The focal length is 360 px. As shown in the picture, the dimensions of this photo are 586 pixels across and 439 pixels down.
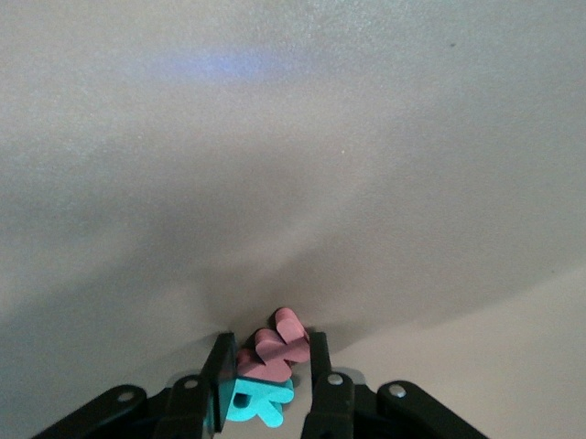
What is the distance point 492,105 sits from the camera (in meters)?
0.134

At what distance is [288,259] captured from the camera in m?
0.148

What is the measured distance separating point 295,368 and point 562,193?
0.142m

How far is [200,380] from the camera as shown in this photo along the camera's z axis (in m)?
0.116

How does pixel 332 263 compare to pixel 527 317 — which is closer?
pixel 332 263

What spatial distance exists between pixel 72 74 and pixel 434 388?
21.1 centimetres

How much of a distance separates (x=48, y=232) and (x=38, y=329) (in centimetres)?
4.6

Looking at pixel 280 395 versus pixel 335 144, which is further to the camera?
pixel 280 395

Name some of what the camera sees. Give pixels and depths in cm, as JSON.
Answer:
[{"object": "teal letter", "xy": [260, 401], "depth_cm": 15.8}, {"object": "pink letter", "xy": [281, 352], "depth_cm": 14.9}]

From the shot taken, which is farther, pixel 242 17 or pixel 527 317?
pixel 527 317

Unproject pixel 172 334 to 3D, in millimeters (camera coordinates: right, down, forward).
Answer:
(-54, 50, 156)

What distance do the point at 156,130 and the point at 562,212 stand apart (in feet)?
0.563

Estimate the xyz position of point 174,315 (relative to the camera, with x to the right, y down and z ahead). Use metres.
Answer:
(-0.052, 0.041, 0.153)

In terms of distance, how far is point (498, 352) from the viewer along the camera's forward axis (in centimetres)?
18.0

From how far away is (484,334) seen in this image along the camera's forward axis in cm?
17.4

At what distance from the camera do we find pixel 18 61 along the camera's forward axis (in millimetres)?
114

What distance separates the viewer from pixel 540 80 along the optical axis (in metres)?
0.132

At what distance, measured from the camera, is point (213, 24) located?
115mm
